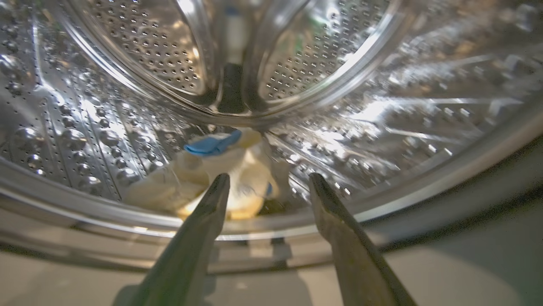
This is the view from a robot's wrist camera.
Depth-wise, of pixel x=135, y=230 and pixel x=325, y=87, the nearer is pixel x=135, y=230.
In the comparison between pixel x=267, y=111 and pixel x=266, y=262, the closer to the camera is pixel x=266, y=262.
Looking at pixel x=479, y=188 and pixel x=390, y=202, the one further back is pixel x=390, y=202.
